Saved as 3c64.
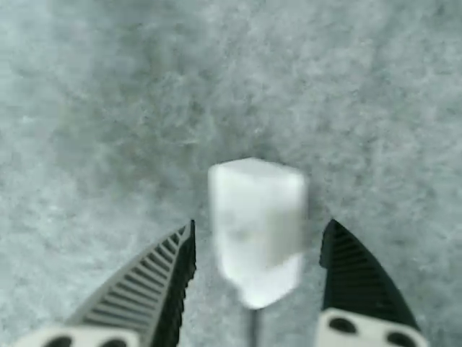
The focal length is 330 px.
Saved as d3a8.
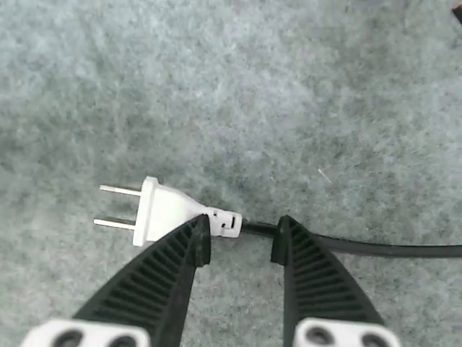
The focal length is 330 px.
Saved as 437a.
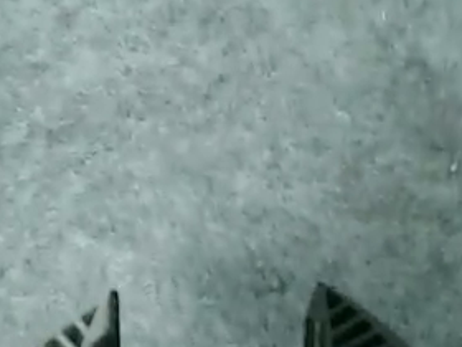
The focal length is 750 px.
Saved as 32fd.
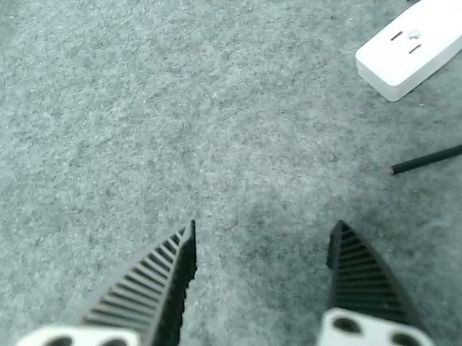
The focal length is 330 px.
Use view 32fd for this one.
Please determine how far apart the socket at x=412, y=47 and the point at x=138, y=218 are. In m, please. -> 0.152 m
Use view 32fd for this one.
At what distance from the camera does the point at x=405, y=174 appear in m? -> 0.147 m
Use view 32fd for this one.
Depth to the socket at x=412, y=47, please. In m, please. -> 0.146 m
